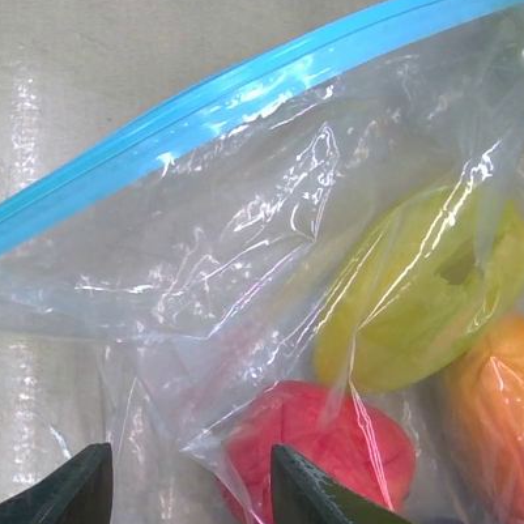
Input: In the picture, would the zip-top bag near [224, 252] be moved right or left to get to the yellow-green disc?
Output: Right
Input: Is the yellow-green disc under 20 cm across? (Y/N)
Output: Y
